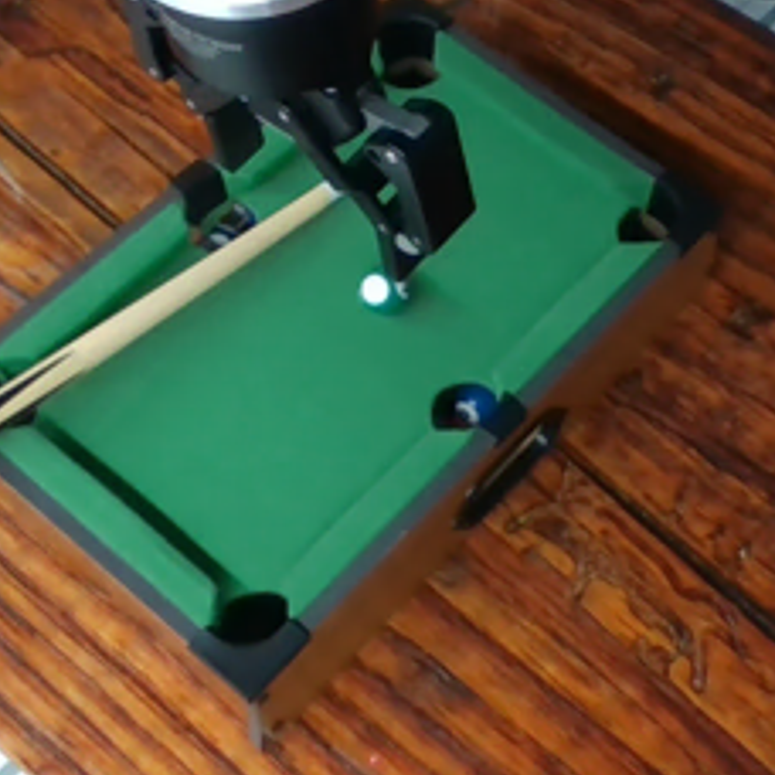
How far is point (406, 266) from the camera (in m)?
0.62
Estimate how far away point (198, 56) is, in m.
0.52
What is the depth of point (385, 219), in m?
0.58
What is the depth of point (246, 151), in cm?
65.9
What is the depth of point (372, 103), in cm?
54.8
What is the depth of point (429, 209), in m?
0.58
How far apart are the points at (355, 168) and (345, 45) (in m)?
0.06
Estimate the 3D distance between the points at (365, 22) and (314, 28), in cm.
2.6
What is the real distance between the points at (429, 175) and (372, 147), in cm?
3.9
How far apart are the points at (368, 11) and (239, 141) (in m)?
0.14
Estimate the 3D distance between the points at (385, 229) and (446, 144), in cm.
5.2
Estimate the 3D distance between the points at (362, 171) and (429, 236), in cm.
3.5
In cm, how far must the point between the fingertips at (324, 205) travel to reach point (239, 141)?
4.5
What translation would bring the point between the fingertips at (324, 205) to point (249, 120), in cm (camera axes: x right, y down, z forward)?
-3.1, -3.5, 0.1
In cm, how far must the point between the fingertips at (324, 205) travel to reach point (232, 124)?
4.9
